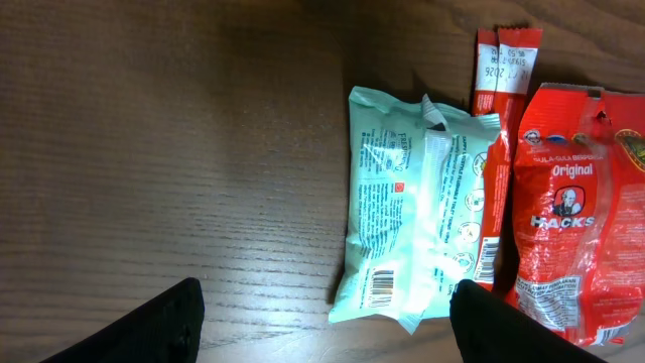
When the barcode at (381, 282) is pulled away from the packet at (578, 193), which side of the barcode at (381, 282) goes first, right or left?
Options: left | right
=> left
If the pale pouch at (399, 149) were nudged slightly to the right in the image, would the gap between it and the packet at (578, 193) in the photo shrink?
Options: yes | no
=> yes
